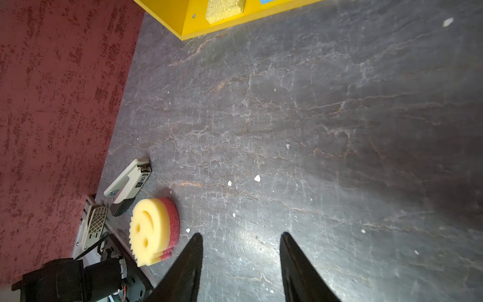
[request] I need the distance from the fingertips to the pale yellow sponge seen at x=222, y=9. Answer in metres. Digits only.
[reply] 0.335
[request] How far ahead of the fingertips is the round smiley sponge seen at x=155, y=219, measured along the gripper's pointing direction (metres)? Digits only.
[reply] 0.145
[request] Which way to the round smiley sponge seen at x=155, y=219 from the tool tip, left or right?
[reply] left
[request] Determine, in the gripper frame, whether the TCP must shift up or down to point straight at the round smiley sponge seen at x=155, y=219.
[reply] down
